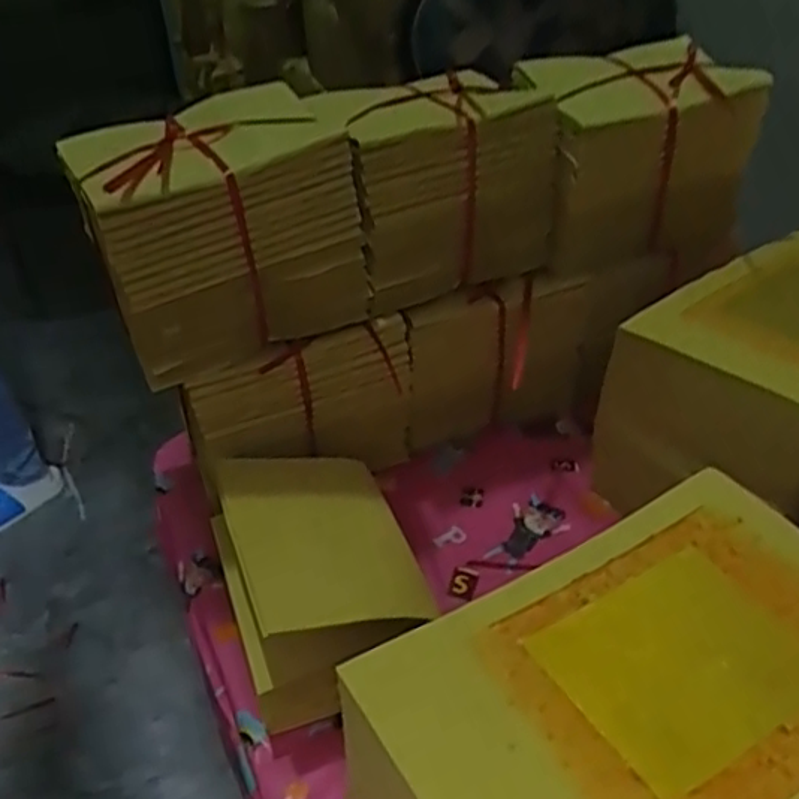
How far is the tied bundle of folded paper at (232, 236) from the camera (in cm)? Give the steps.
Opposite edges: (90, 234), (349, 143)
True size ≈ 18.3 cm
Size in the image = √((349 − 90)² + (234 − 143)²) = 275 px
Focal length ≈ 840 px
Distance = focal length × true size / size in the image = 840 × 18.3 / 275 = 55.9 cm
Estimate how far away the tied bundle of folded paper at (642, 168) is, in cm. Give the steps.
Opposite edges: (550, 267), (770, 76)
True size ≈ 23.6 cm
Size in the image = √((770 − 550)² + (267 − 76)²) = 291 px
Distance = focal length × true size / size in the image = 840 × 23.6 / 291 = 68.1 cm
